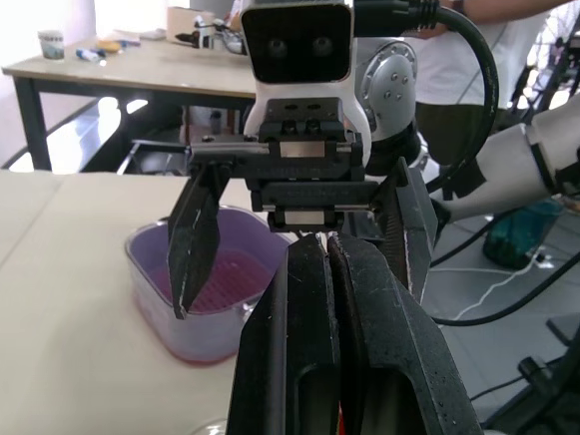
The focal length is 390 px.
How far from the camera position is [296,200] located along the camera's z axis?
0.177 metres

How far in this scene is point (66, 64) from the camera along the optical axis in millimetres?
1148

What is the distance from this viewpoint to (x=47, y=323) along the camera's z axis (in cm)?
37.0

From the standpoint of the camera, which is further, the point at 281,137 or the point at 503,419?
the point at 503,419

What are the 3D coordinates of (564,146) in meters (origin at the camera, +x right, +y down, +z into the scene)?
(0.202, -0.053, 0.286)

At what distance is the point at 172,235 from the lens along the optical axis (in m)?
0.142

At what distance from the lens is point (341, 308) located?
68 millimetres

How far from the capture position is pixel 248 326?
6.7 centimetres

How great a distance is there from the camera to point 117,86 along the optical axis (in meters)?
1.087

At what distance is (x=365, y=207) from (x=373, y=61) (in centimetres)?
11.6

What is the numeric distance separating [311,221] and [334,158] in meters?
0.033

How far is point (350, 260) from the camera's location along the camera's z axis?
0.246 ft

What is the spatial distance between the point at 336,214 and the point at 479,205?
0.215 m

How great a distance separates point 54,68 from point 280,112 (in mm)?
1193

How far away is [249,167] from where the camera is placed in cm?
16.9

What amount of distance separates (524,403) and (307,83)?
27.38 inches

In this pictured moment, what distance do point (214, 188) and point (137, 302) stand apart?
0.289 meters

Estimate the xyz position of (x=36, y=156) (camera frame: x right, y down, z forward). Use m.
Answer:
(-0.732, -0.177, 1.121)

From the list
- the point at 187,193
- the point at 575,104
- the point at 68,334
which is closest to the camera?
the point at 187,193

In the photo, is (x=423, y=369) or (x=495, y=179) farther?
(x=495, y=179)

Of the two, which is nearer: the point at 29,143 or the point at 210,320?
the point at 210,320

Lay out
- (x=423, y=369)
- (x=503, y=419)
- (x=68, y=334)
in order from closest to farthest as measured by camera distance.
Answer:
(x=423, y=369)
(x=68, y=334)
(x=503, y=419)

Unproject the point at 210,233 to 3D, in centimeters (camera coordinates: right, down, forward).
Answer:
(-3.2, 0.7, 16.0)
